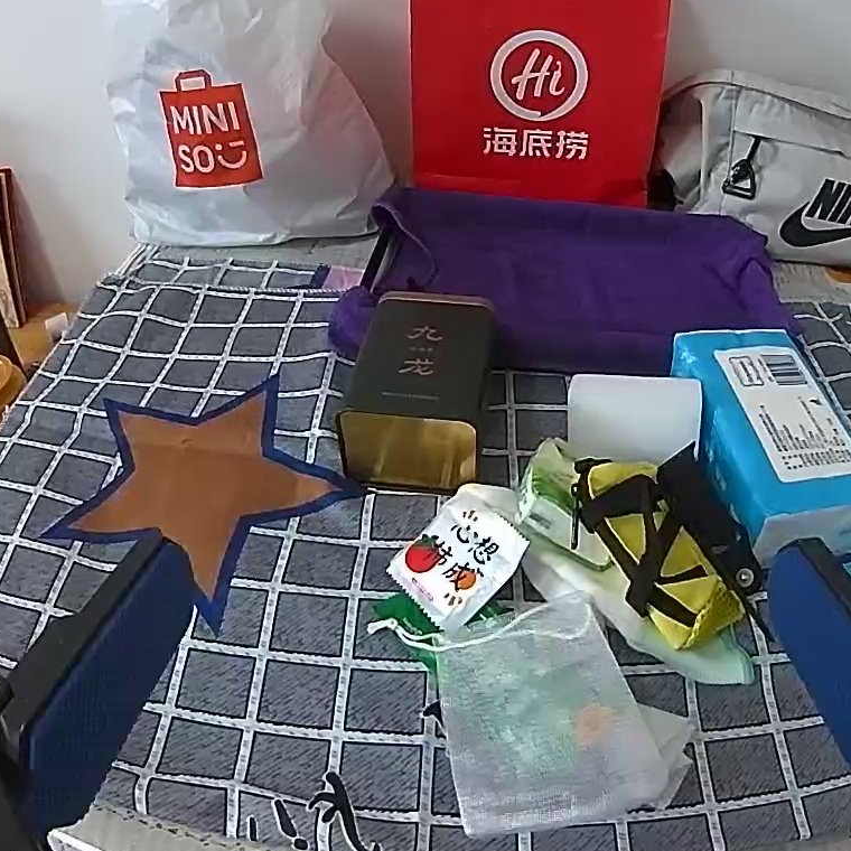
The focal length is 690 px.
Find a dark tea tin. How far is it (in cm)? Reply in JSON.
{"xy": [417, 393], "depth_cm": 38.0}
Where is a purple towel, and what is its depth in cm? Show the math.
Location: (573, 276)
Edge pixels: (366, 271), (781, 301)
Size in pixels = sqrt((781 - 366)^2 + (301 - 271)^2) = 416 px
True size ≈ 34.4 cm
Distance from the camera = focal length * true size / size in pixels = 690 * 34.4 / 416 = 57.1 cm
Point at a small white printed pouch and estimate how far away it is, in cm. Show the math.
Location: (458, 561)
Edge pixels: (417, 603), (502, 516)
Size in pixels = sqrt((502 - 417)^2 + (603 - 516)^2) = 122 px
True size ≈ 6.2 cm
Distance from the camera = focal length * true size / size in pixels = 690 * 6.2 / 122 = 35.1 cm
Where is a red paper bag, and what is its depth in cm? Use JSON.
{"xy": [540, 74], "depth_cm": 57.0}
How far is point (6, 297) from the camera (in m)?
0.766
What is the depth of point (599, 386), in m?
0.406
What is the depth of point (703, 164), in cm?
63.3
